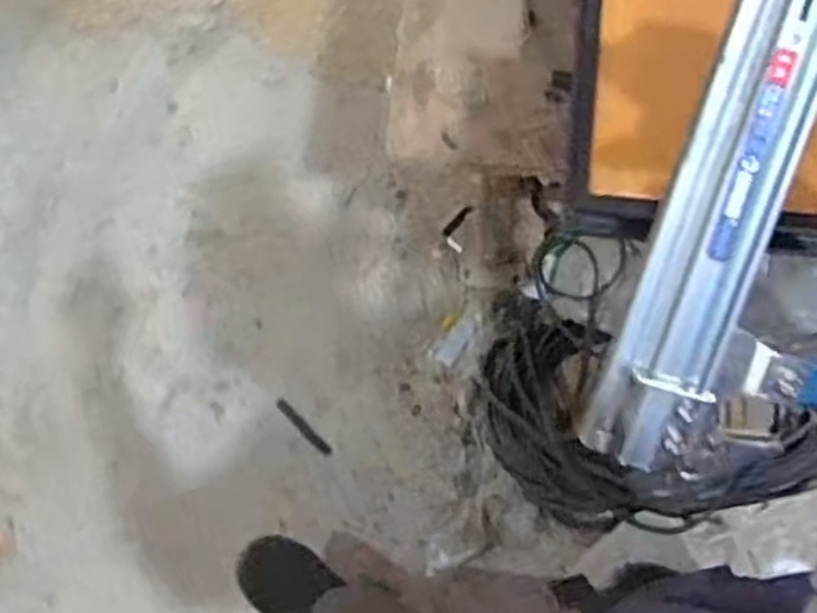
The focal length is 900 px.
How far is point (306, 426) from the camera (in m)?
1.47
